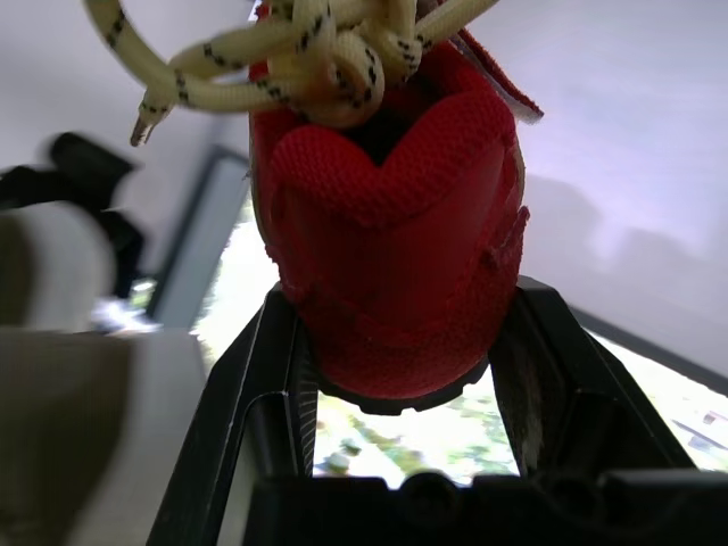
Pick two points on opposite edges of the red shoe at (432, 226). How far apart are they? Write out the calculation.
Real size: about 4.4 cm
Edge pixels: (282, 283), (521, 194)
Size in the image = sqrt((521 - 282)^2 + (283 - 194)^2) = 255 px
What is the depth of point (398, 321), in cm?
7.3
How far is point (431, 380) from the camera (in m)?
0.083
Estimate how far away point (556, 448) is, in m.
0.067
